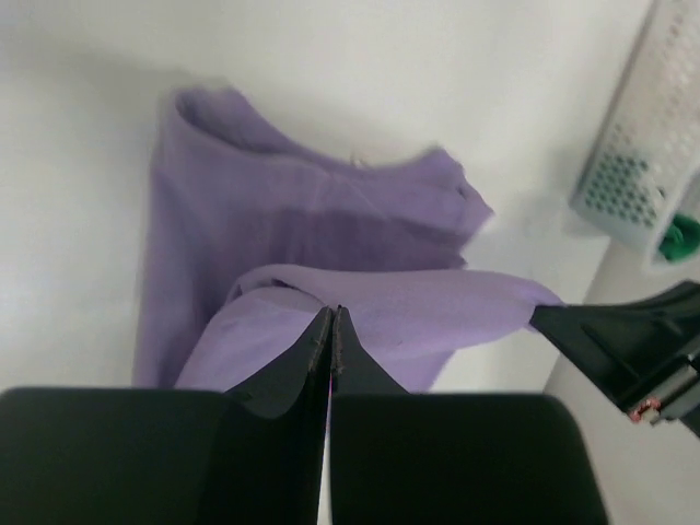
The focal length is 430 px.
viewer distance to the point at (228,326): 0.23 metres
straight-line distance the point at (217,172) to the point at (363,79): 0.10 metres
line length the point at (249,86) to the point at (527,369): 0.61 metres
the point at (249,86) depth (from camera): 0.21 metres
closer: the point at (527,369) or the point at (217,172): the point at (217,172)
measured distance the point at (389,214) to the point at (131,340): 0.18 metres
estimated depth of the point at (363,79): 0.25 metres
